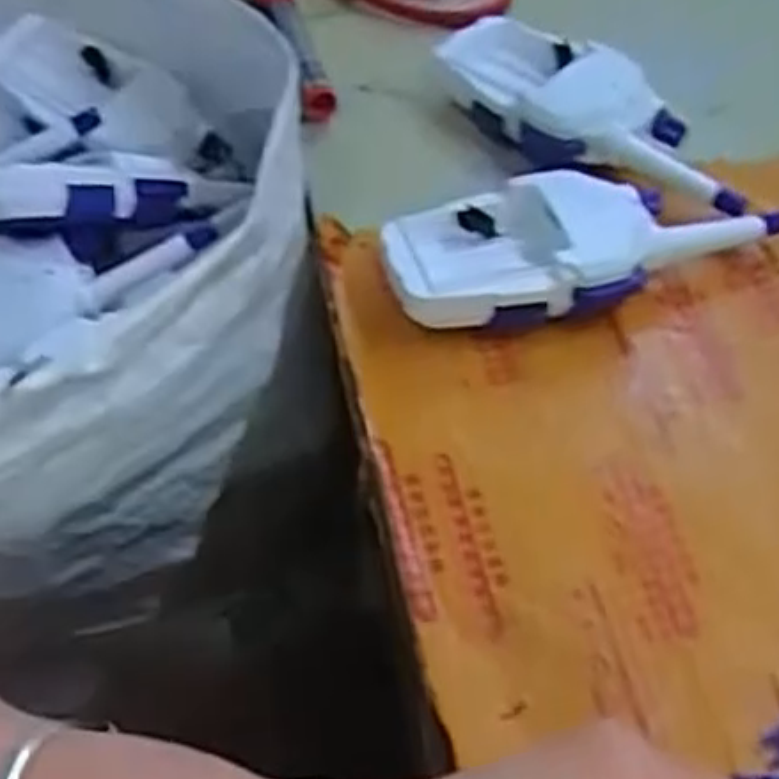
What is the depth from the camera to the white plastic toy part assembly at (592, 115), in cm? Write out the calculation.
Edge pixels: (435, 48), (747, 209)
Actual size parallel to the image plane ≈ 15.9 cm
Apparent size = √((747 - 435)² + (209 - 48)²) = 351 px
Focal length ≈ 1120 px
Distance = focal length × actual size / apparent size = 1120 × 15.9 / 351 = 50.7 cm
